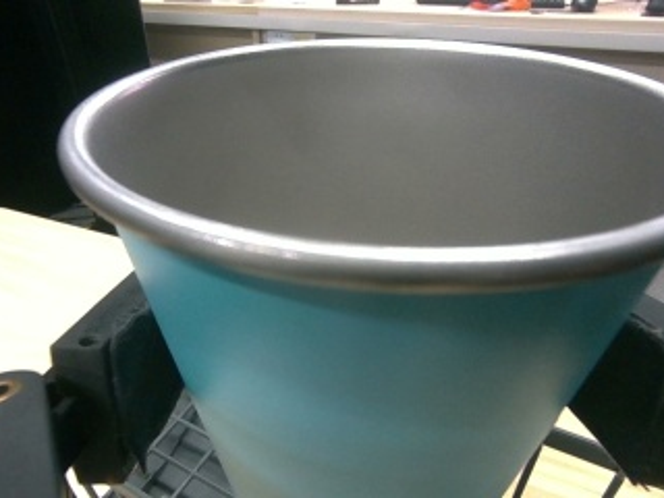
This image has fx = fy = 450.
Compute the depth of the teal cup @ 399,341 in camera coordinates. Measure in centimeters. 4.4 centimeters
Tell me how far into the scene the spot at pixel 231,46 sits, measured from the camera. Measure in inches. 60.7 inches
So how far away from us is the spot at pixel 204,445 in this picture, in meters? 0.236 meters
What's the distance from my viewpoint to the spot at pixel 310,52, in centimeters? 9.8 centimeters
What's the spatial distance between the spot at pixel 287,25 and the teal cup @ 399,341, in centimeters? 154.0 centimeters
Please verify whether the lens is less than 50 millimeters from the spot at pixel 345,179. nope
